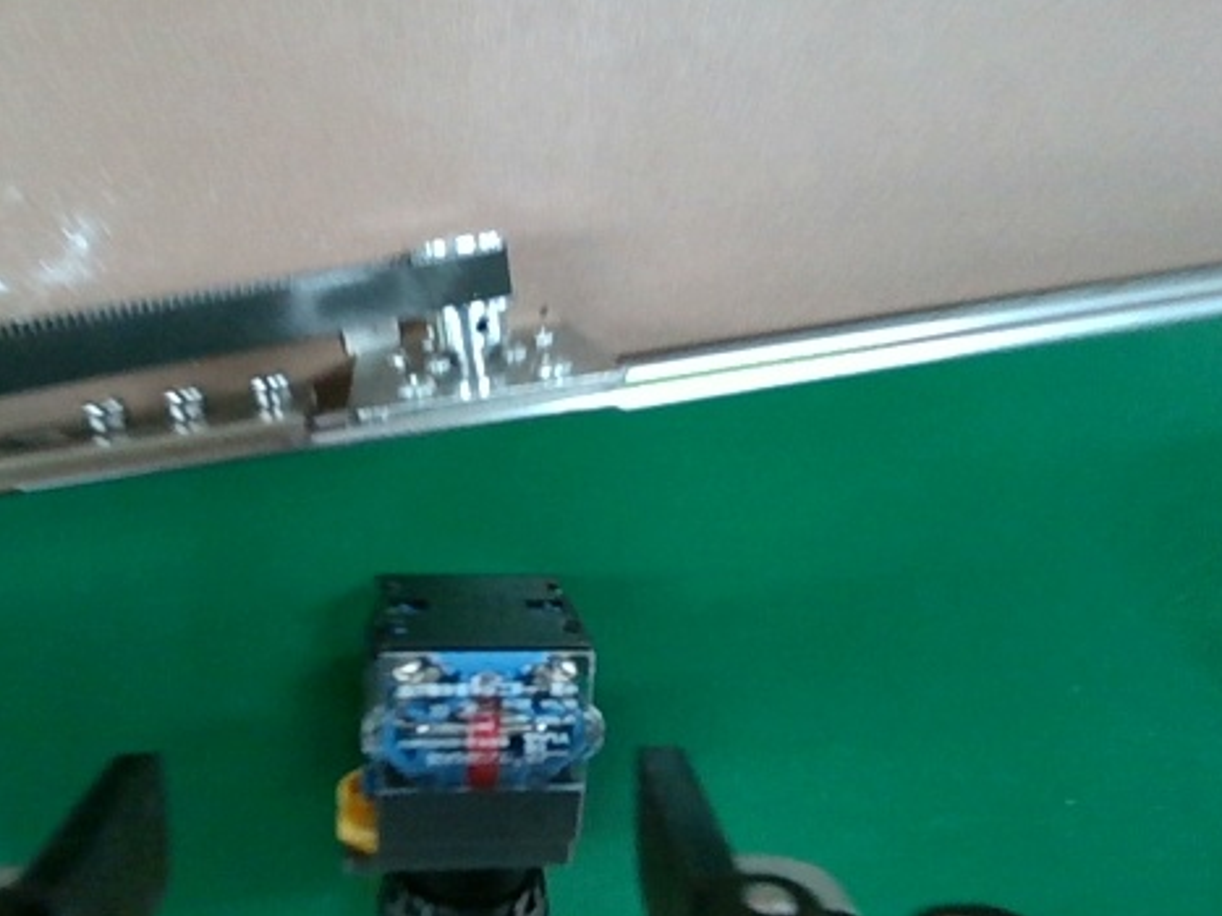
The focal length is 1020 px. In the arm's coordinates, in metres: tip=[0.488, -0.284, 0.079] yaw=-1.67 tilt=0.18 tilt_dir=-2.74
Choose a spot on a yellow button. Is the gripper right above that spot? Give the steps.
Yellow button: pixel (359, 817)
Where the gripper would land: (402, 789)
Offset right in the image ~ -0.006 m
Offset up in the image ~ -0.006 m
Image right, in the arm's axes = (cos(yaw), sin(yaw)) = (cos(-1.67), sin(-1.67)) = (-0.099, -0.995)
Image up, in the arm's axes = (-sin(yaw), cos(yaw)) = (0.995, -0.099)
Move = offset right * image right + offset up * image up = -0.006 * (-0.099, -0.995) + (-0.006) * (0.995, -0.099) = (-0.005, 0.007) m
Target = tip + move = (0.488, -0.284) + (-0.005, 0.007) = (0.483, -0.277) m
Length of the move = sqrt((-0.005)**2 + 0.007**2) = 0.009 m
Lined up (within 0.02 m)? 0.009 < 0.02, so yes
